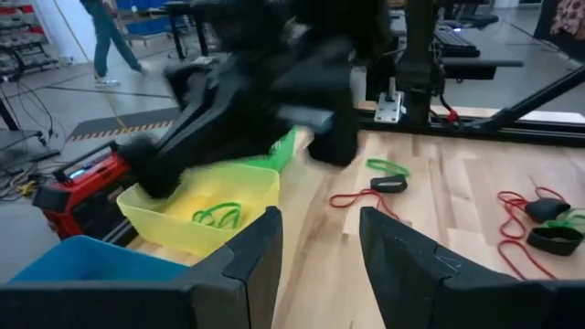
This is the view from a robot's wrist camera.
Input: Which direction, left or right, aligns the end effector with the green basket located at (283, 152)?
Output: left
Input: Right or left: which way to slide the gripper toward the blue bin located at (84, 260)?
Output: left
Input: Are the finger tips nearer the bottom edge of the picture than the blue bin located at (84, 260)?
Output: no
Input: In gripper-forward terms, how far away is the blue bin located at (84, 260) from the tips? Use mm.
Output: 173 mm
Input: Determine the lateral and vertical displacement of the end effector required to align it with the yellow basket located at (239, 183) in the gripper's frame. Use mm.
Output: left by 95 mm; down by 118 mm
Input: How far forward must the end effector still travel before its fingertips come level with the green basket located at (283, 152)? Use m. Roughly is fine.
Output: 0.40 m
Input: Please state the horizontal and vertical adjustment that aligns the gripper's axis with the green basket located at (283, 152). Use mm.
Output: left by 32 mm; down by 97 mm
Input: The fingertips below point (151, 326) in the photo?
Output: no
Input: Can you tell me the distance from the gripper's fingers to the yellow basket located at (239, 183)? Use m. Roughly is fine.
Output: 0.35 m
